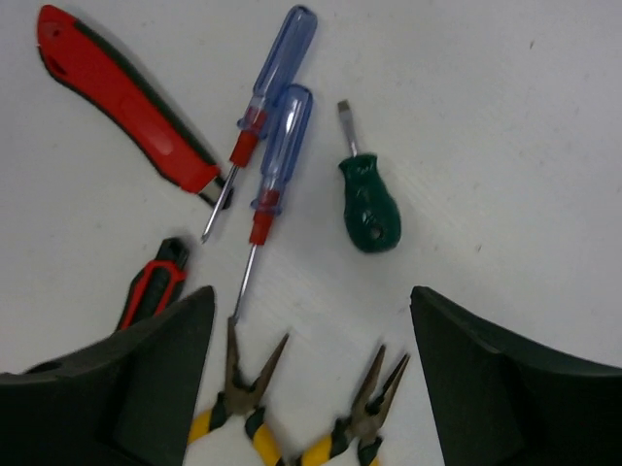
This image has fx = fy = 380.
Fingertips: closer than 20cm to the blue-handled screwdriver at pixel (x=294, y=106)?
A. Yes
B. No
A

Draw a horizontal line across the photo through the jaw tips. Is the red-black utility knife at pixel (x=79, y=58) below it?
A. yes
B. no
B

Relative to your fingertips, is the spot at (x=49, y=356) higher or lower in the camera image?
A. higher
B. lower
B

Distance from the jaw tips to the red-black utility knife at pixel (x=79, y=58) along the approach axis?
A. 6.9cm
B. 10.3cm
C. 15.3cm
C

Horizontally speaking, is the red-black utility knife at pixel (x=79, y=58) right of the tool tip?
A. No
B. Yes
A

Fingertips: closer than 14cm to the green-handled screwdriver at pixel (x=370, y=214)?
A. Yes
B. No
A

